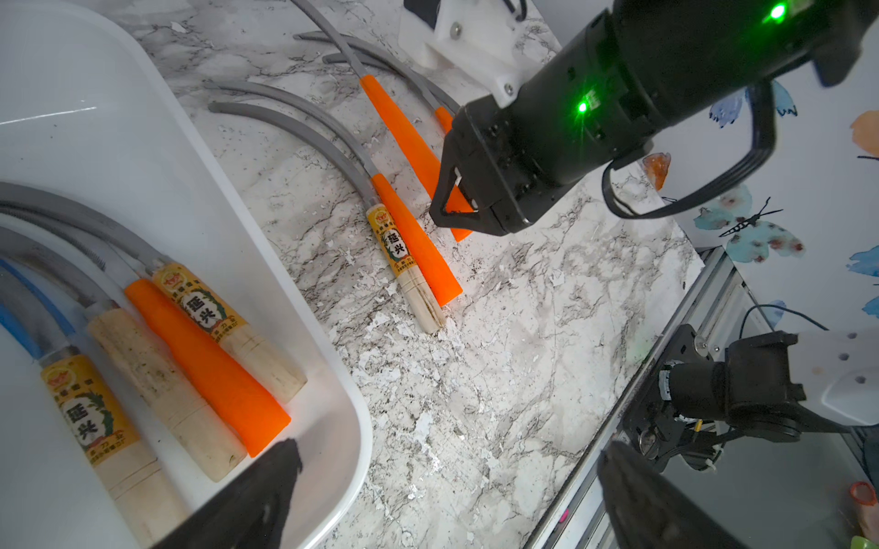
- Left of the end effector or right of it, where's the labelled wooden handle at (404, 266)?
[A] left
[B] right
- A
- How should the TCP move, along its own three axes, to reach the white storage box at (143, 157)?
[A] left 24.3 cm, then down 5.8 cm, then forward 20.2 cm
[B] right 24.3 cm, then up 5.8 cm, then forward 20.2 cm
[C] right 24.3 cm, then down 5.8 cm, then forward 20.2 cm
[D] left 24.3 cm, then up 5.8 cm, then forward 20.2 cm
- D
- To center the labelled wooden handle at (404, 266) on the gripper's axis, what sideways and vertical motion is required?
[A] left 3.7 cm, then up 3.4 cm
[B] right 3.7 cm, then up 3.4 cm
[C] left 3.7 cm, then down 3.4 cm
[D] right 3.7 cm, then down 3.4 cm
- C
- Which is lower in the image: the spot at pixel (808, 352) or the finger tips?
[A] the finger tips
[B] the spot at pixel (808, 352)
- A
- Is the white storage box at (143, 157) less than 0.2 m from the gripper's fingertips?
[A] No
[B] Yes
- A
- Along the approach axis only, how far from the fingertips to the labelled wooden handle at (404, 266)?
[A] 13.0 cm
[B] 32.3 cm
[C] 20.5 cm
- C
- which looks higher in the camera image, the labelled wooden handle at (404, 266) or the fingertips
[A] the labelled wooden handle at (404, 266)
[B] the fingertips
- A
